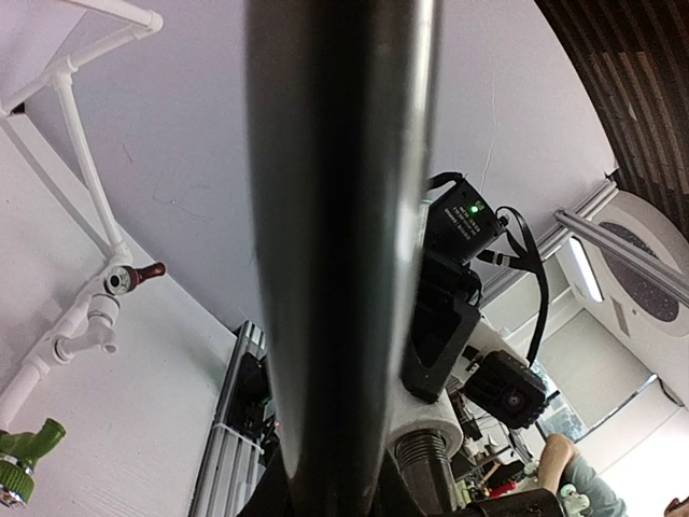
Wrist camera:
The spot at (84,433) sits 34.3 centimetres from the camera.
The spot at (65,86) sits 45.4 centimetres from the camera.
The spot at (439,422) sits 13.3 centimetres from the camera.
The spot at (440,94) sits 63.0 centimetres from the camera.
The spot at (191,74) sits 60.6 centimetres from the camera.
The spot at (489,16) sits 56.7 centimetres from the camera.
